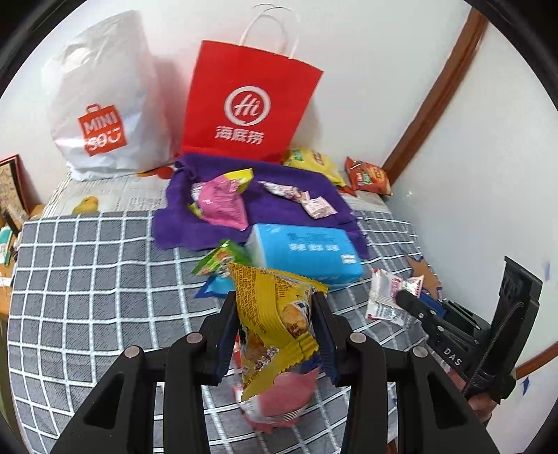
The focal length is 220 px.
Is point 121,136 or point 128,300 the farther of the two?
point 121,136

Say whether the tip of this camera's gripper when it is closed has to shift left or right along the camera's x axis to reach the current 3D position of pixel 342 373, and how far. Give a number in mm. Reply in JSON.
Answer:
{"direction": "right", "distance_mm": 23}

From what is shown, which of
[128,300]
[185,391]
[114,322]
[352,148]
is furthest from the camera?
[352,148]

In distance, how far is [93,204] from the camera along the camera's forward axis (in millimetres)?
268

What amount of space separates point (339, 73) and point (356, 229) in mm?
400

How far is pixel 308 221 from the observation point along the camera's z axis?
0.41 meters

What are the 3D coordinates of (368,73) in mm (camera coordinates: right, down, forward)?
(251, -453, 399)

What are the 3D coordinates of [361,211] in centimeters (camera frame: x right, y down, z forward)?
(21.6, -7.9, 50.3)

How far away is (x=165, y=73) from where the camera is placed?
29.8cm

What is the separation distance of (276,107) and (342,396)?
488mm

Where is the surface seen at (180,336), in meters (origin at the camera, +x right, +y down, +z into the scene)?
(-0.108, 0.106, 0.211)

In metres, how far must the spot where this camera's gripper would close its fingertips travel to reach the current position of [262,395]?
0.11

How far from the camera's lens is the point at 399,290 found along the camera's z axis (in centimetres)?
20.8

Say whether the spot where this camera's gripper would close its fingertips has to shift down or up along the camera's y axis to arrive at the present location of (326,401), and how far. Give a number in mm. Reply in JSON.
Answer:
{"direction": "down", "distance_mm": 160}

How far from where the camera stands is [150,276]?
0.24 metres

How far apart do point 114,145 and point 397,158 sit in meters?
0.82

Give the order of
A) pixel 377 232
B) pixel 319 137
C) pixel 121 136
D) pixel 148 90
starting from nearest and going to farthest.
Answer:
pixel 148 90 < pixel 121 136 < pixel 377 232 < pixel 319 137

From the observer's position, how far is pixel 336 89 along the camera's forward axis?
43.7 cm

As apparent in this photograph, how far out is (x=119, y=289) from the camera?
0.21 meters

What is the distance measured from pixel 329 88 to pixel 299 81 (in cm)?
17.8

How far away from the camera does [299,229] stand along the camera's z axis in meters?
0.30

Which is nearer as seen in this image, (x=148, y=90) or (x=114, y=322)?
(x=114, y=322)

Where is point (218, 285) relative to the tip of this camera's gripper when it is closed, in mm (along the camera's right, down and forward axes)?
(-74, 21, 138)

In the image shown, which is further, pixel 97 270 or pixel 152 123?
pixel 152 123

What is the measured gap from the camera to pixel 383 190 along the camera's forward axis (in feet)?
2.13

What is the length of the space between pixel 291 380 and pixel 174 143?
473mm

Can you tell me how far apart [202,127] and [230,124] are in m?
0.06
